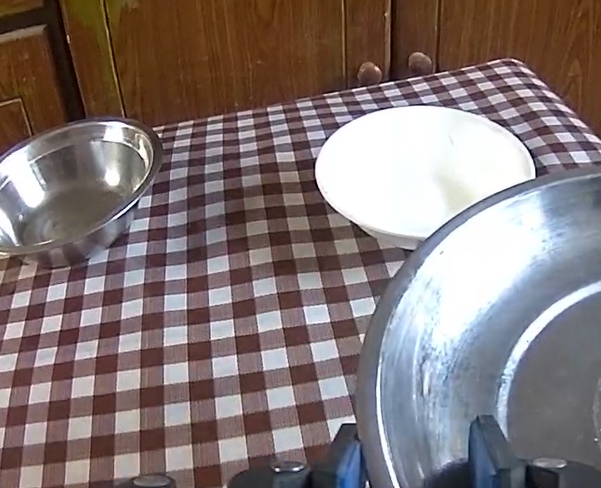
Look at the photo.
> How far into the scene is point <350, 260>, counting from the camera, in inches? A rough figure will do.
17 in
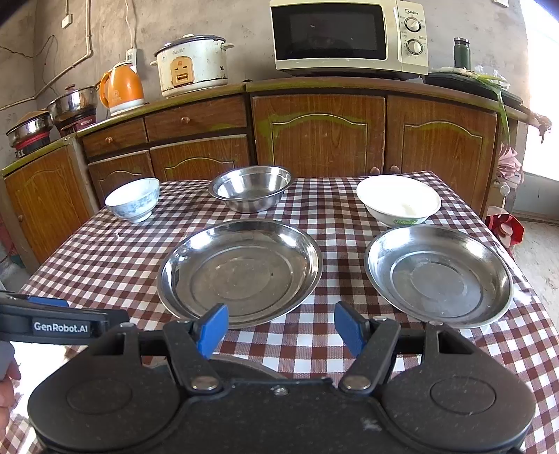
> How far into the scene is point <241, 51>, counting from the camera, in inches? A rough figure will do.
37 in
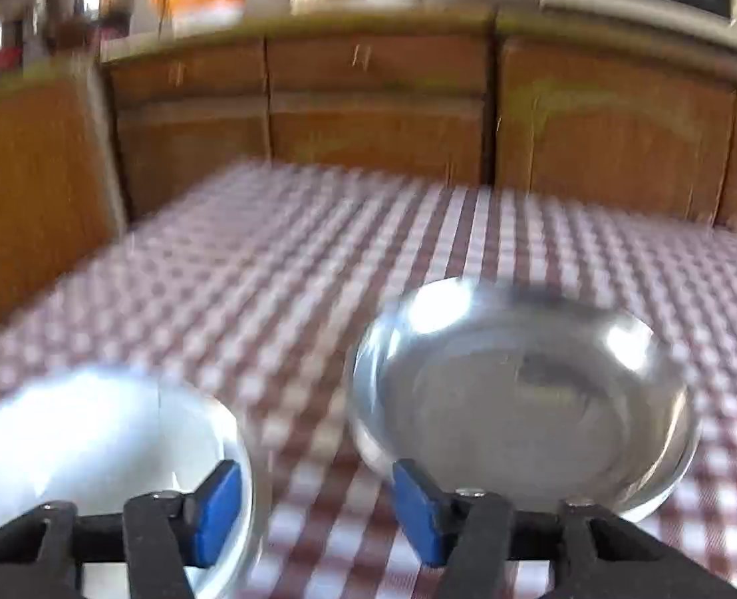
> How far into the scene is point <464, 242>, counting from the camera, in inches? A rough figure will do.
19 in
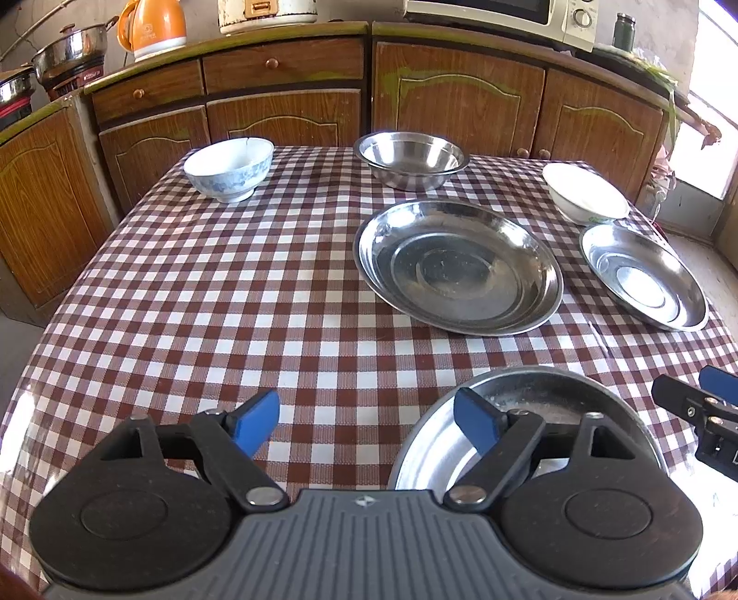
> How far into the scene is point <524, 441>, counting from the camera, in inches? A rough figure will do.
3 in
